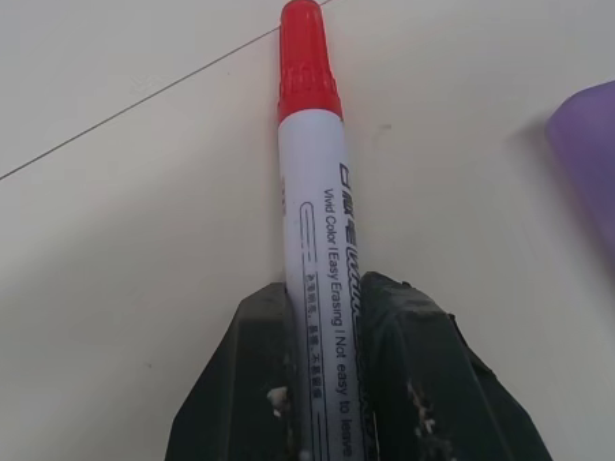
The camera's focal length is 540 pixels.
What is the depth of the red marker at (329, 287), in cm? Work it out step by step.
True size: about 1.2 cm
Opposite edges: (288, 290), (359, 286)
Size in the image = sqrt((359 - 288)^2 + (290 - 286)^2) = 71 px
Distance = focal length * true size / size in the image = 540 * 1.2 / 71 = 9.1 cm
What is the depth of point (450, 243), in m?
0.11
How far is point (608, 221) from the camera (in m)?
0.10
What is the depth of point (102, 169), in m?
0.12
